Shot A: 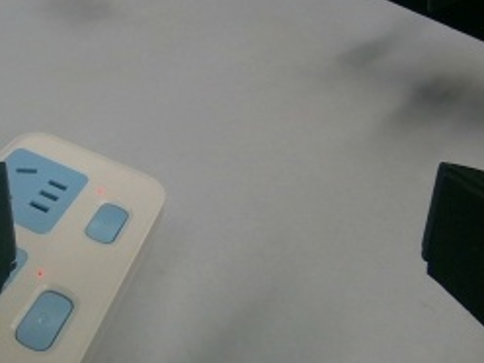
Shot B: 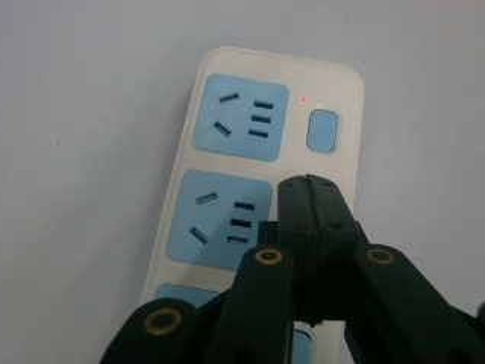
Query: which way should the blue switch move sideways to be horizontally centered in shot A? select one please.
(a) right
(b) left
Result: a
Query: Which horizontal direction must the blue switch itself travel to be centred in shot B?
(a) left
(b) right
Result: a
